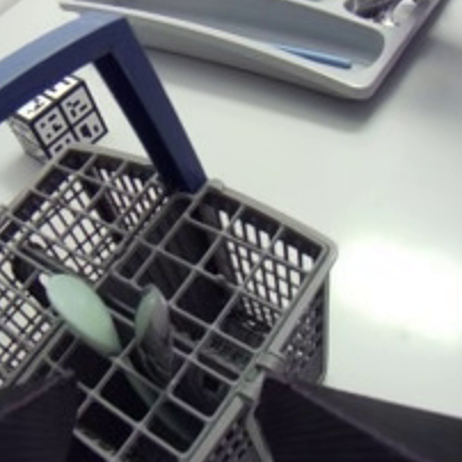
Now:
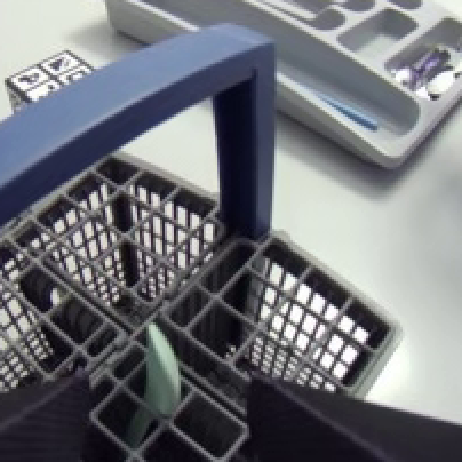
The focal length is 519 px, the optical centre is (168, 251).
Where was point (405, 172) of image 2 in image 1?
[383, 99]
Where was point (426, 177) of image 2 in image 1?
[406, 99]
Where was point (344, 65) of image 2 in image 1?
[305, 14]
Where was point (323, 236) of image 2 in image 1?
[305, 175]
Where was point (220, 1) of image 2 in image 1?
out of view
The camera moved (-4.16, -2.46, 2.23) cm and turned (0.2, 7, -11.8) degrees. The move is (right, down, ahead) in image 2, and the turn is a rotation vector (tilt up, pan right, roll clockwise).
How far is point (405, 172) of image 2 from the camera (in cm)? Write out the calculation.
In image 1: (383, 99)
Lens distortion: too large to triangulate
Depth by eye ≈ 38.2 cm
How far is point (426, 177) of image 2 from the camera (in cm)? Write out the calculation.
In image 1: (406, 99)
Lens distortion: too large to triangulate
Depth by eye ≈ 37.8 cm
